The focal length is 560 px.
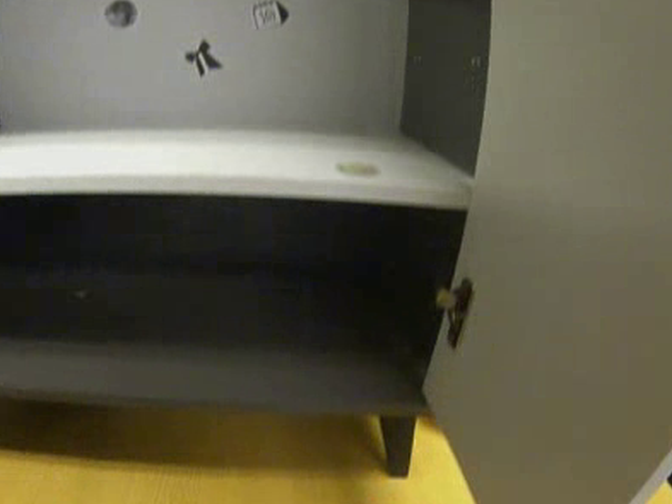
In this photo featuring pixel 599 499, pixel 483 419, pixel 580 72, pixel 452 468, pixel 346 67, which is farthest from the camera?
pixel 346 67

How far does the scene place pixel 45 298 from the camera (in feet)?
1.83

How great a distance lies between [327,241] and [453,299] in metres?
0.31

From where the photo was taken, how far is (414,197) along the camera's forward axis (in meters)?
0.40

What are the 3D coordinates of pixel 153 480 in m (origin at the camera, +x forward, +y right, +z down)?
(0.469, -0.170, 0.253)

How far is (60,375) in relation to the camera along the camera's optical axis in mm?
428

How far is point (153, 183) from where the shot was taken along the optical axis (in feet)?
1.19

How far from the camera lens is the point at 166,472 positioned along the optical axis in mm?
485

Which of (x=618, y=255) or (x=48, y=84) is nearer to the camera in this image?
(x=618, y=255)

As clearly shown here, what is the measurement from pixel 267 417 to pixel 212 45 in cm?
49.9

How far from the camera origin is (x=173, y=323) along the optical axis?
0.54m

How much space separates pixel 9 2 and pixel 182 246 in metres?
0.43

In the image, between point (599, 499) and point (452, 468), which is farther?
point (452, 468)

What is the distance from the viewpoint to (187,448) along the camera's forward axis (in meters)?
0.53

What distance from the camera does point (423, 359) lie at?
0.50 m

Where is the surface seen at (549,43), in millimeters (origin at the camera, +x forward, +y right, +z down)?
(301, 139, -146)

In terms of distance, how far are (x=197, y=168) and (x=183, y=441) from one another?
0.34 metres

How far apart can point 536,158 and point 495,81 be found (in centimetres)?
8.6

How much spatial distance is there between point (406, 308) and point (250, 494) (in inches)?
10.38

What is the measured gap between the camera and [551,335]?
306 mm

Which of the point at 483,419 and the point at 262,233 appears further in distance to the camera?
the point at 262,233

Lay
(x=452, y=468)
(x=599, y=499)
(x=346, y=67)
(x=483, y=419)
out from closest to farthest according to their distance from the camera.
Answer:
(x=599, y=499) → (x=483, y=419) → (x=452, y=468) → (x=346, y=67)

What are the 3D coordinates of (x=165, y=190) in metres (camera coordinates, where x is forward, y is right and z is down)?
(0.366, -0.116, -0.050)
